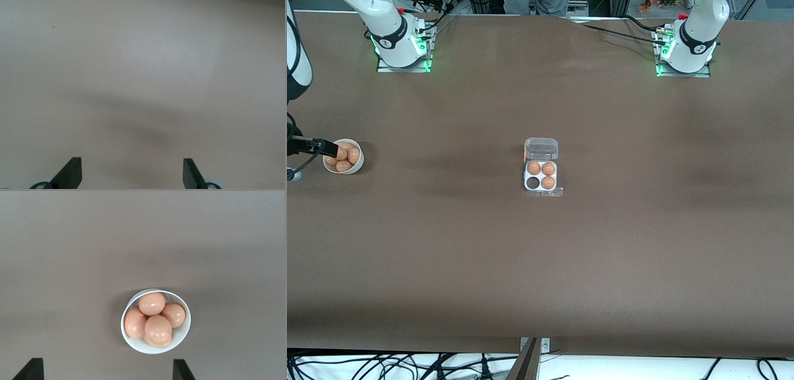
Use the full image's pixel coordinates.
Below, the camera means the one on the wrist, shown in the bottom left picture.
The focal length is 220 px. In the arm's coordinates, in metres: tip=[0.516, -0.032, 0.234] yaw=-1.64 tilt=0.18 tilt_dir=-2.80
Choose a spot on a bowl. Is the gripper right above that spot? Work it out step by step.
Bowl: at (137, 342)
Where the gripper would land: (107, 280)
Gap right in the picture ≈ 0.049 m
Gap up in the picture ≈ -0.101 m
Picture right, in the arm's axes = (cos(yaw), sin(yaw)) = (cos(-1.64), sin(-1.64)) = (-0.069, -0.998)
Picture up, in the arm's axes = (-sin(yaw), cos(yaw)) = (0.998, -0.069)
Move = gap right · picture right + gap up · picture up = 0.049 · (-0.069, -0.998) + (-0.101) · (0.998, -0.069) = (-0.104, -0.042) m
New position = tip + move = (0.516, -0.032) + (-0.104, -0.042) = (0.412, -0.074) m
Distance to move = √((-0.104)² + (-0.042)²) = 0.112 m
Lined up (within 0.02 m)? 0.112 ≥ 0.02, so no
